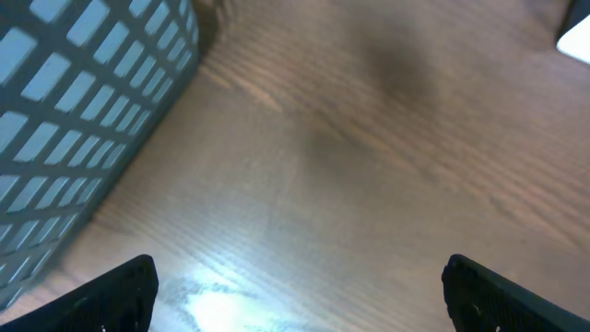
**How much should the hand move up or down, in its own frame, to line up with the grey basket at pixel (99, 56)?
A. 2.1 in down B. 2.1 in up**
B

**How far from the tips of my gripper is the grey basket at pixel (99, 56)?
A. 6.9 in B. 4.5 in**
A

